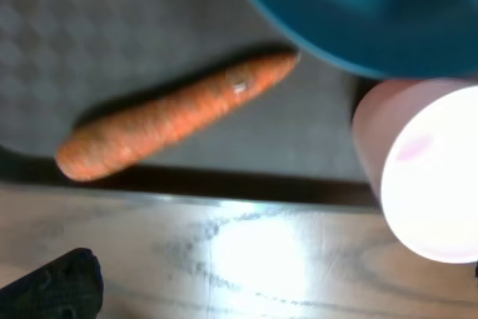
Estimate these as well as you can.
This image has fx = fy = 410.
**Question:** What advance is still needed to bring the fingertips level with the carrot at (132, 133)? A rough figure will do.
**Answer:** Still 106 mm.

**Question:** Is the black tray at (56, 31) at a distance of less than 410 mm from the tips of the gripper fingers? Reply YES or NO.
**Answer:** YES.

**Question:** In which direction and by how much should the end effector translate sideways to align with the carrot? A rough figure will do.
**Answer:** Probably 75 mm left.

